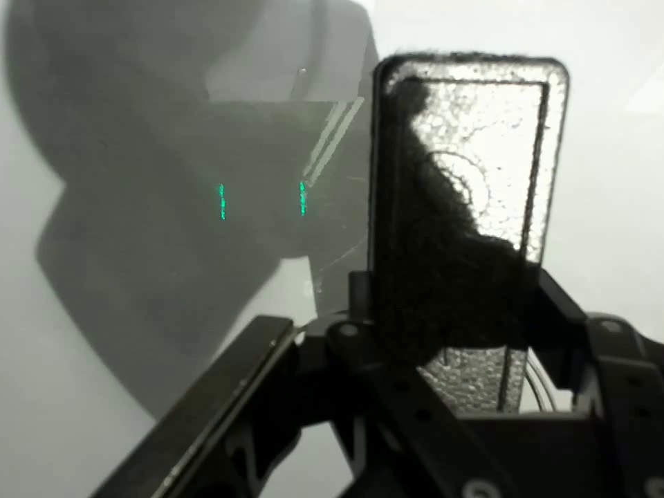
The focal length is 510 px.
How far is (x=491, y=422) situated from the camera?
0.092 meters

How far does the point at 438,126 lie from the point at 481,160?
0.017m

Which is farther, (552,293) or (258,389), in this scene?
(552,293)

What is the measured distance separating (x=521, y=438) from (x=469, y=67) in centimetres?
10.5

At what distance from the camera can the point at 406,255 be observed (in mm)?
159

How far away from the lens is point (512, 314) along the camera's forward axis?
16.0cm

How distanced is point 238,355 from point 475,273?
0.271ft

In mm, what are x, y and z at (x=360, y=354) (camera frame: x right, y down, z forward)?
(6, 23, 109)

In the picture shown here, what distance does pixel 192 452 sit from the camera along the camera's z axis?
0.084m

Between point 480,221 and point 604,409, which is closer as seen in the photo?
point 604,409

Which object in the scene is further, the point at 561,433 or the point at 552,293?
the point at 552,293

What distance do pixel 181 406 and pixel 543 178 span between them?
120 millimetres

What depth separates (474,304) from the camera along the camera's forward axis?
0.161 m

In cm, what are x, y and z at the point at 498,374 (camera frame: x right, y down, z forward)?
(5.5, 4.2, 16.6)

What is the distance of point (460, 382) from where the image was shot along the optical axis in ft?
0.547

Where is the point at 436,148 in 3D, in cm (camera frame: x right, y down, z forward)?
(3.2, -3.0, 15.2)

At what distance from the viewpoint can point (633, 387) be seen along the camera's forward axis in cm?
9.2

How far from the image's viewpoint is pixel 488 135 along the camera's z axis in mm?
150

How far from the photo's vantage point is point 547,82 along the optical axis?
0.146m
